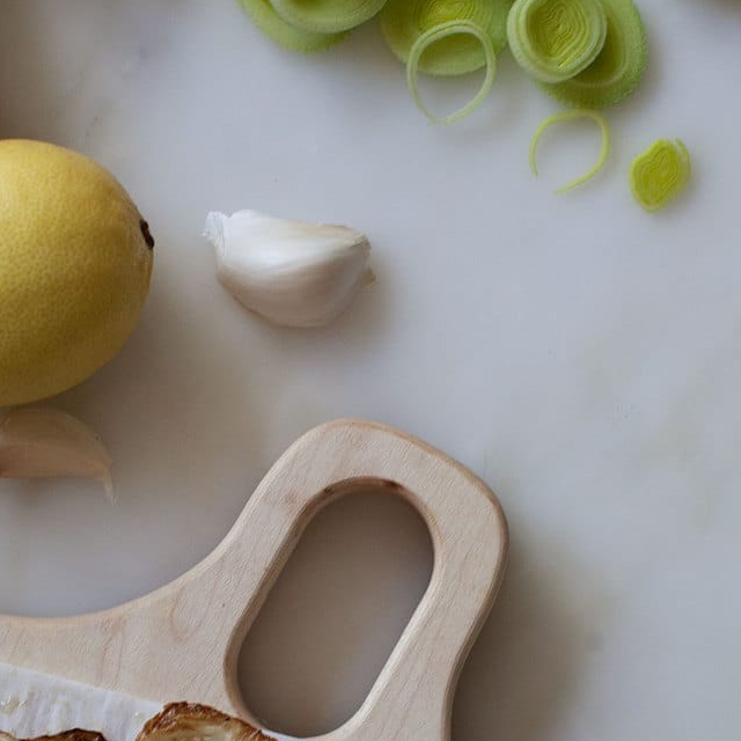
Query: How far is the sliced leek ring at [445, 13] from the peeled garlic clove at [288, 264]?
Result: 8.8 cm
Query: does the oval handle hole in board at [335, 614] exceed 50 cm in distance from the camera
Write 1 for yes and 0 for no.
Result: 1
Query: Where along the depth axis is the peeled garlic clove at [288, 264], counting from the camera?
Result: 61.9 cm
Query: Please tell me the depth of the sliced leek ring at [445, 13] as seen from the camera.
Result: 64.4 cm
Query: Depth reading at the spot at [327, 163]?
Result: 64.6 cm
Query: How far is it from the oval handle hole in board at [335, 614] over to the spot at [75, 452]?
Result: 8.4 cm
